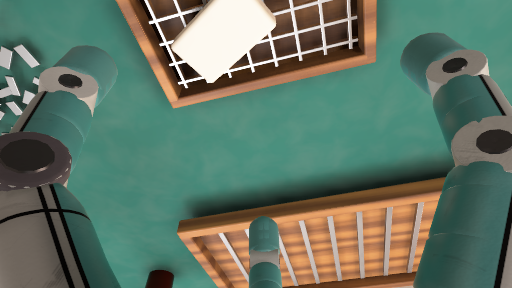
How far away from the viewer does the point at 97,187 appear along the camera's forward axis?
544 millimetres

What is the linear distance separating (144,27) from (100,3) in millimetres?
65

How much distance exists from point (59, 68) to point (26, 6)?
36.0 centimetres

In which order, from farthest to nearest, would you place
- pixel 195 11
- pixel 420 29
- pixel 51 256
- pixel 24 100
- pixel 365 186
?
1. pixel 365 186
2. pixel 24 100
3. pixel 420 29
4. pixel 195 11
5. pixel 51 256

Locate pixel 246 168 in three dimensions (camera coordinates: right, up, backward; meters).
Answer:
(-0.016, -0.042, -0.513)

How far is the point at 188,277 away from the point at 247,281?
0.581 feet

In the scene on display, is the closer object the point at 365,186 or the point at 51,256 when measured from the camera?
the point at 51,256

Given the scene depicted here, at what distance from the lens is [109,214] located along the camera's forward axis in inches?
23.53

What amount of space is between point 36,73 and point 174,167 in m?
0.23

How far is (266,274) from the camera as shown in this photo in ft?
0.43

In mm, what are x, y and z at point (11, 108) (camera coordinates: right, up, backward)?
(-343, 50, -415)

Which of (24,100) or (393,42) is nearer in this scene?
(393,42)

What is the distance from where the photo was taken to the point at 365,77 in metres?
0.40

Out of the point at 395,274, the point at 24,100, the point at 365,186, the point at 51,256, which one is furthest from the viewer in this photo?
the point at 395,274

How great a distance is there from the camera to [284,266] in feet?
2.20

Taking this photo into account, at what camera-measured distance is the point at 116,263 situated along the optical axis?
728mm

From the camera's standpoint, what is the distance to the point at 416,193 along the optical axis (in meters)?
0.48

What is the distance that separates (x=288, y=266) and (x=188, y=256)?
0.784 ft

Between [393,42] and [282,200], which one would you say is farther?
[282,200]

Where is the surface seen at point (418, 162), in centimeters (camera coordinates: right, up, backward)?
(27.8, -3.2, -50.6)

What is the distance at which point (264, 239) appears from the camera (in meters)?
0.14

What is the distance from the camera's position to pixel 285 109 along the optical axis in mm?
434

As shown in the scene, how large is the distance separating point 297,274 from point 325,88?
0.48m
